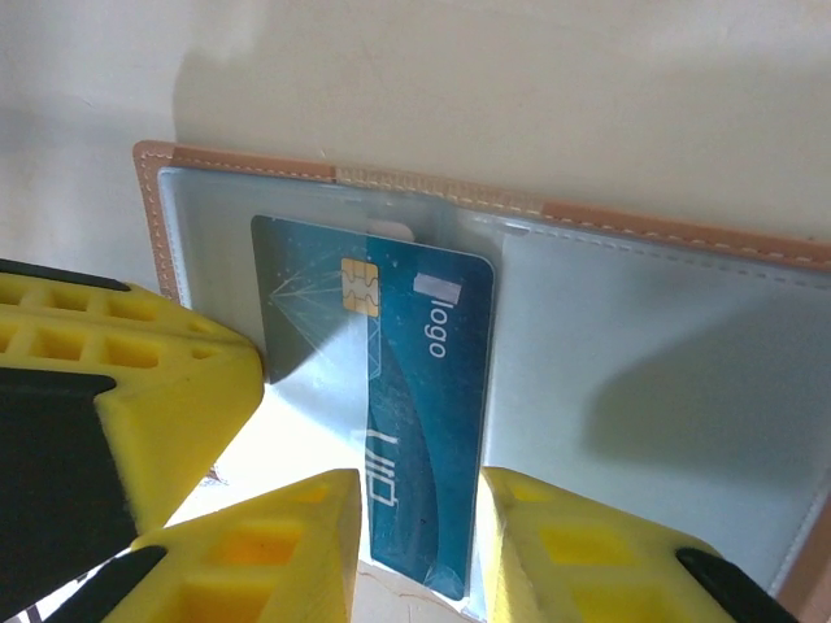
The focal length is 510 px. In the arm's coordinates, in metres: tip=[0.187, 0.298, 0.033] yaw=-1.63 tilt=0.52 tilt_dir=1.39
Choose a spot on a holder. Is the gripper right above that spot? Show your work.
Holder: at (623, 377)
Going straight down, the gripper lands at: (457, 446)
Error right in the image ≈ 0.030 m
Error up in the image ≈ 0.024 m
Image right, in the arm's axes = (cos(yaw), sin(yaw)) = (cos(-1.63), sin(-1.63)) = (-0.059, -0.998)
Image up, in the arm's axes = (-sin(yaw), cos(yaw)) = (0.998, -0.059)
Move = error right · image right + error up · image up = 0.030 · (-0.059, -0.998) + 0.024 · (0.998, -0.059) = (0.022, -0.031) m
Goal = tip + move = (0.187, 0.298) + (0.022, -0.031) = (0.209, 0.267) m
Length of the move = √(0.022² + (-0.031)²) = 0.038 m
Lined up (within 0.02 m)? 0.038 ≥ 0.02, so no
